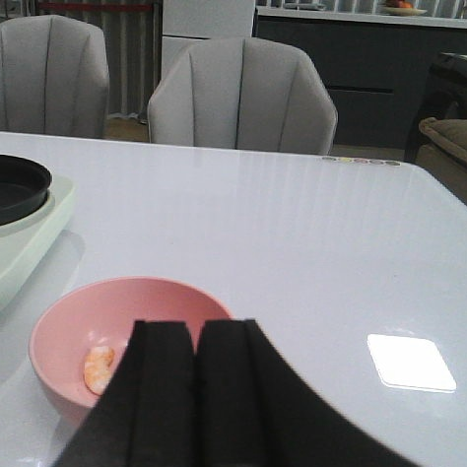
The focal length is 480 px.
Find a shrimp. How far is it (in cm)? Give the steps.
Pixel: (99, 367)
Edges: (94, 393), (101, 346)
Apparent span = sqrt((101 - 94)**2 + (393 - 346)**2) = 48 px
Real span ~ 3.5 cm
Depth = focal length * real span / apparent span = 480 * 3.5 / 48 = 35.0 cm
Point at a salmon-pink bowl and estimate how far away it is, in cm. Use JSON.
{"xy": [72, 330], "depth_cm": 34.7}
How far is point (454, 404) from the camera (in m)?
0.363
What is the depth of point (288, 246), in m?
0.578
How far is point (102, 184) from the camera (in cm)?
72.3
